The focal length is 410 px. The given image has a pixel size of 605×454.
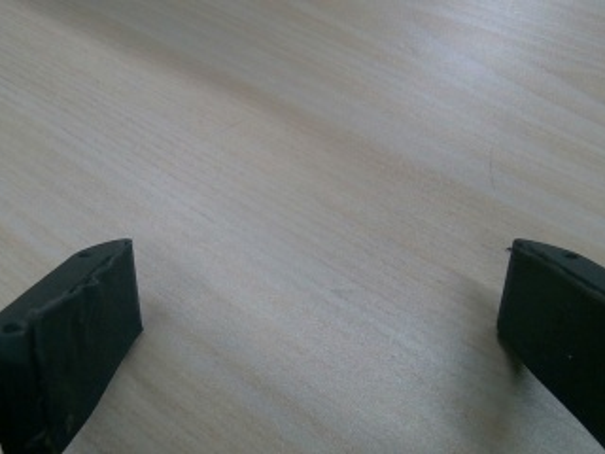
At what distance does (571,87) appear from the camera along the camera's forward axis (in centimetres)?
15.3

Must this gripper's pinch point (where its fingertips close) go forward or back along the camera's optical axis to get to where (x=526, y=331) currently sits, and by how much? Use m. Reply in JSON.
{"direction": "back", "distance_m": 0.026}

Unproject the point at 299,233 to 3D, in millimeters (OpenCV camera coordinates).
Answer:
(-1, 2, 122)

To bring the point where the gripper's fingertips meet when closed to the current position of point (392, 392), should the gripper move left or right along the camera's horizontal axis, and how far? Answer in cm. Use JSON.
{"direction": "right", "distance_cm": 2.0}

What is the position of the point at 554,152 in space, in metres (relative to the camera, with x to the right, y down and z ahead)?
(0.083, -0.025, 0.140)

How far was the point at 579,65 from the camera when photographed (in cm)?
15.8

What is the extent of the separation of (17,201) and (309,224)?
91mm

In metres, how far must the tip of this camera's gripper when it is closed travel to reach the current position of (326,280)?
0.008

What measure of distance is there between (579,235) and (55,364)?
137 millimetres

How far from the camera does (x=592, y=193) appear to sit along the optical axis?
133mm

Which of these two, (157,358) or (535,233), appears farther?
(535,233)

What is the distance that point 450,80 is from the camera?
0.152m

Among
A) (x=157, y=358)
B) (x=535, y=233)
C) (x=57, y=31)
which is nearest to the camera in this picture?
(x=157, y=358)

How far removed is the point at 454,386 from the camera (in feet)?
0.345

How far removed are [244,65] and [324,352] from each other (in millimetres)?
107

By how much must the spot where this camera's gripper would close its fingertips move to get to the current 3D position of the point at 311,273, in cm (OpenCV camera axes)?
(0.0, 0.5, 0.4)

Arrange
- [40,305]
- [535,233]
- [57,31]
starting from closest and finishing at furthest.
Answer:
[40,305] < [535,233] < [57,31]

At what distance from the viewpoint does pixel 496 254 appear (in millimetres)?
122

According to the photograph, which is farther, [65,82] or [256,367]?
[65,82]

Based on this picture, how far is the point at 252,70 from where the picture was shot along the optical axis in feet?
0.496

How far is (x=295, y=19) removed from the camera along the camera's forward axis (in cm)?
16.4

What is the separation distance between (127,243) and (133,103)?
0.076 metres

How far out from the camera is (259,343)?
0.352 ft

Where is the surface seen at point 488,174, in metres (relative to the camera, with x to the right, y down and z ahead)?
(0.059, -0.017, 0.135)

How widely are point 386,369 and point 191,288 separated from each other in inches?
2.21

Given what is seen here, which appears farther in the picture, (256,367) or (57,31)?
(57,31)
